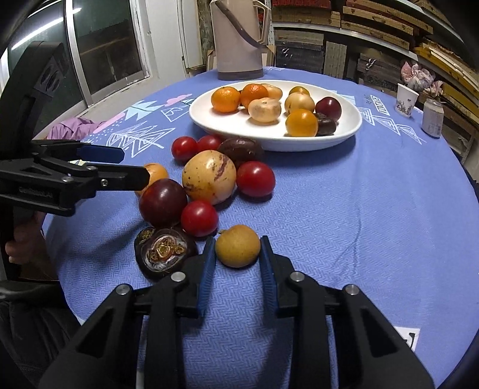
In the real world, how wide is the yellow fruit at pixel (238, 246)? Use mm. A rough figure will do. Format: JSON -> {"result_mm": 29}
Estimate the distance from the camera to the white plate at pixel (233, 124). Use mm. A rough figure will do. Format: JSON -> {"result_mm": 248}
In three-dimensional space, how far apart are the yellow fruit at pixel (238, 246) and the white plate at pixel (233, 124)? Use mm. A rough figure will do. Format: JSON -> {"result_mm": 193}
